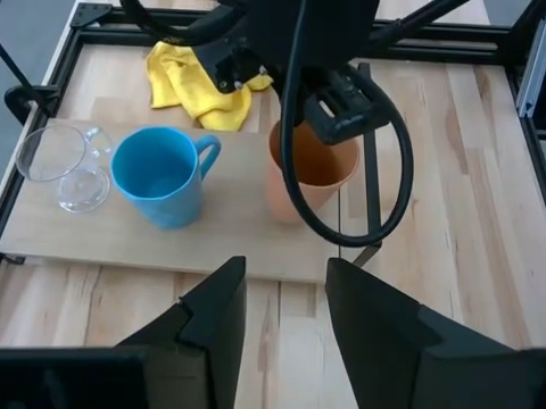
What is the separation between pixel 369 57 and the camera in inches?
25.30

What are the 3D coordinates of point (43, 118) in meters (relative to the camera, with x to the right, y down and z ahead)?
(-0.344, -0.129, 0.533)

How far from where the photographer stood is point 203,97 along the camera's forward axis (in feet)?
1.818

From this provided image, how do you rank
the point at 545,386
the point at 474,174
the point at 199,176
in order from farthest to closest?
the point at 474,174 > the point at 199,176 > the point at 545,386

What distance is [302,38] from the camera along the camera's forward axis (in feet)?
0.612

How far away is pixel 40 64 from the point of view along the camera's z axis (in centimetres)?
166.7

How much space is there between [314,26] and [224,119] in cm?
37.6

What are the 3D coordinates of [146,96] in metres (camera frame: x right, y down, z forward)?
(-0.205, -0.174, 0.583)

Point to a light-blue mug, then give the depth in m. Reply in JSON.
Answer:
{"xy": [160, 176], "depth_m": 0.448}

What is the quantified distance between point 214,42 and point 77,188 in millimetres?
313

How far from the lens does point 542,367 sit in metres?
0.038

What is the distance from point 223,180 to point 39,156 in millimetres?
248

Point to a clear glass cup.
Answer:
(64, 170)

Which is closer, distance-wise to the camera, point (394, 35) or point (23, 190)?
point (23, 190)

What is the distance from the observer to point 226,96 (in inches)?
21.88

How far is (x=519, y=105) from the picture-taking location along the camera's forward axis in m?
0.605

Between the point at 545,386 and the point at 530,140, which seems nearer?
the point at 545,386

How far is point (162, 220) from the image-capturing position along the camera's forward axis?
1.345 ft

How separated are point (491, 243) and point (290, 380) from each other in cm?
32.2
